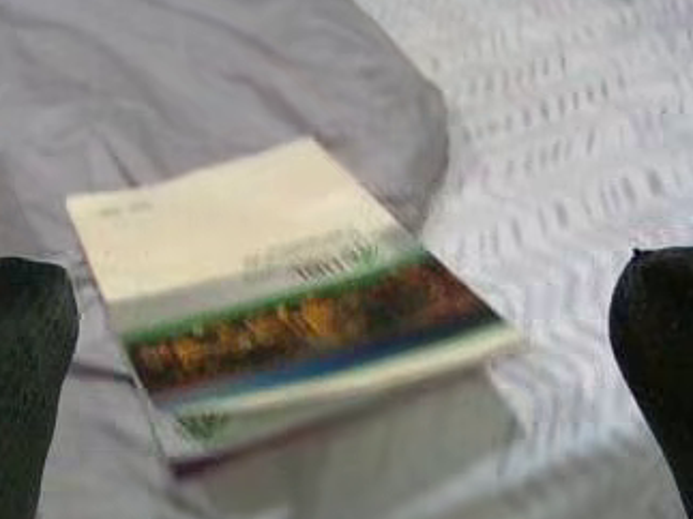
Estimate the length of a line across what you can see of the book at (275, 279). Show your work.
Physical span ~ 19.6 cm
Opposite edges: (120, 338), (406, 231)
Span in the image = sqrt((406 - 120)**2 + (338 - 231)**2) = 305 px
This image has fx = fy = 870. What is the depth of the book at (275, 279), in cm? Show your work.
Distance = focal length * physical span / span in the image = 870 * 19.6 / 305 = 55.9 cm
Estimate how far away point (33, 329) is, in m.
0.087
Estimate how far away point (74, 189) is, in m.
0.699
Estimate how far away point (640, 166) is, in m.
0.666
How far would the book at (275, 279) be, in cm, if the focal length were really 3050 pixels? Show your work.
Distance = focal length * physical span / span in the image = 3050 * 19.6 / 305 = 196.0 cm
